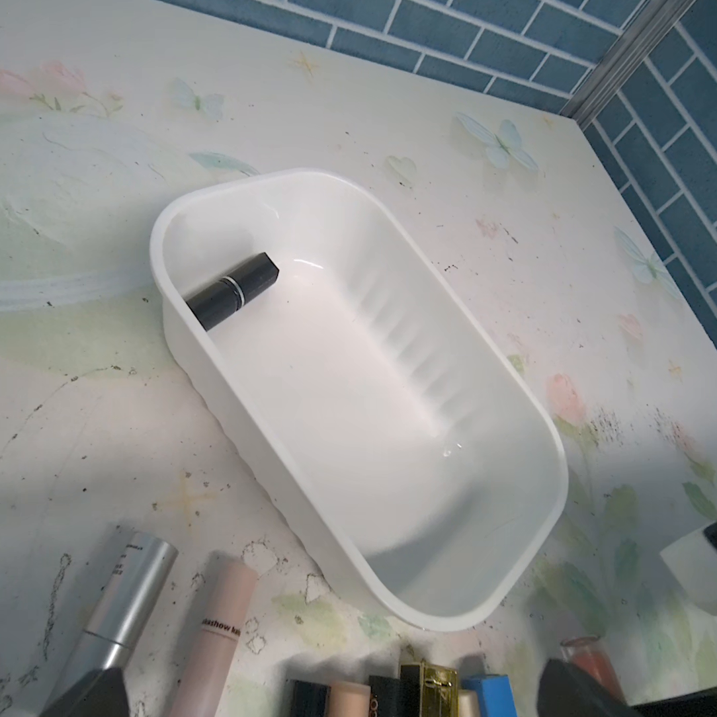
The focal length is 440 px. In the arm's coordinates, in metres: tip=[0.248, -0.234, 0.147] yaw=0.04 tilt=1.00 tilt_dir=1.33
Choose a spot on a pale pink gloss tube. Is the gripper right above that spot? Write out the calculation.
Pale pink gloss tube: pixel (202, 683)
Going straight down, the gripper lands at: (214, 669)
Error right in the picture ≈ -0.004 m
Error up in the picture ≈ -0.005 m
Picture right, in the arm's axes = (cos(yaw), sin(yaw)) = (cos(0.04), sin(0.04)) = (0.999, 0.040)
Picture up, in the arm's axes = (-sin(yaw), cos(yaw)) = (-0.040, 0.999)
Move = error right × picture right + error up × picture up = -0.004 × (0.999, 0.040) + (-0.005) × (-0.040, 0.999) = (-0.004, -0.005) m
New position = tip + move = (0.248, -0.234) + (-0.004, -0.005) = (0.244, -0.239) m
Distance to move = √((-0.004)² + (-0.005)²) = 0.006 m
Lined up (within 0.02 m)? 0.006 < 0.02, so yes
